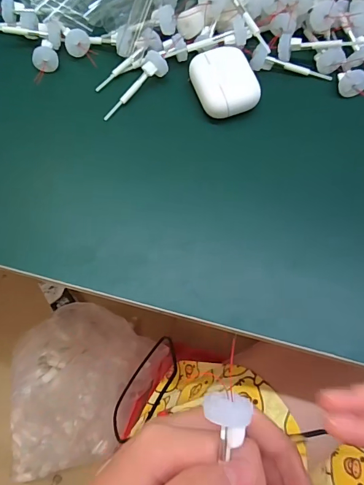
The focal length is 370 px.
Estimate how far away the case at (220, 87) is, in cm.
29.1
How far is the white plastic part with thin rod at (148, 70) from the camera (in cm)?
30.5
